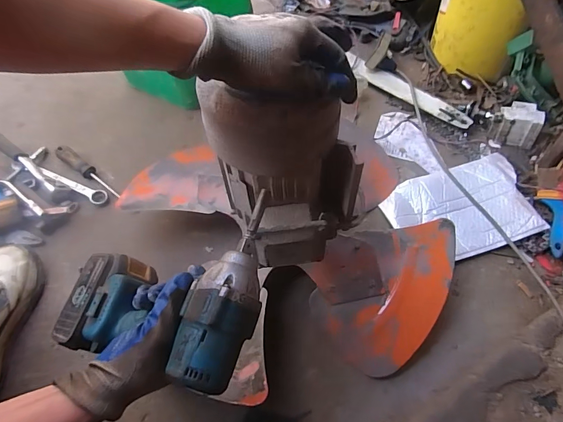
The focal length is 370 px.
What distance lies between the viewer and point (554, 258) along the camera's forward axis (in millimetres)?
643

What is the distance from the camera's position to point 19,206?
2.475ft

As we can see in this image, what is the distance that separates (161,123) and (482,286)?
78.4 cm

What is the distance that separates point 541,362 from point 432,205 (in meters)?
0.321

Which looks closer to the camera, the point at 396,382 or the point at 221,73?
the point at 221,73

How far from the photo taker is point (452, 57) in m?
0.912

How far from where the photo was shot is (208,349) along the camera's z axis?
1.018 ft

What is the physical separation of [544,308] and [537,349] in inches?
4.68

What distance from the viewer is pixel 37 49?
0.265 m

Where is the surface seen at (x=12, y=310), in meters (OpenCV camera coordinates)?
(-0.427, 0.158, 0.601)

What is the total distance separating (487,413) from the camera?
471 mm

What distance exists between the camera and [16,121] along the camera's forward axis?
939 mm

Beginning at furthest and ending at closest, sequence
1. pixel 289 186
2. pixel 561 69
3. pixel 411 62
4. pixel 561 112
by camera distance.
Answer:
1. pixel 411 62
2. pixel 561 112
3. pixel 561 69
4. pixel 289 186

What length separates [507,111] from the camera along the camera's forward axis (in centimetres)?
77.2

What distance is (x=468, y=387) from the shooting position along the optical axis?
1.601ft

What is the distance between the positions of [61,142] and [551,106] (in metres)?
1.107

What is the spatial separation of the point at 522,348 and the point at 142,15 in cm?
61.3

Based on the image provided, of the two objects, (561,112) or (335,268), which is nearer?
(335,268)

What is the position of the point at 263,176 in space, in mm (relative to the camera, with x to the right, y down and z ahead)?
(-20, -40, 429)

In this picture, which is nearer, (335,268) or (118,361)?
(118,361)

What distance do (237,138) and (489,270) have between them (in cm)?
52.4

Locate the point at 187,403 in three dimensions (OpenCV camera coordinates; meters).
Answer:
(-0.142, 0.292, 0.563)

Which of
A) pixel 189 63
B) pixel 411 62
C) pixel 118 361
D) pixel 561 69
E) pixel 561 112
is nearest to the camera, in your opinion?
pixel 189 63
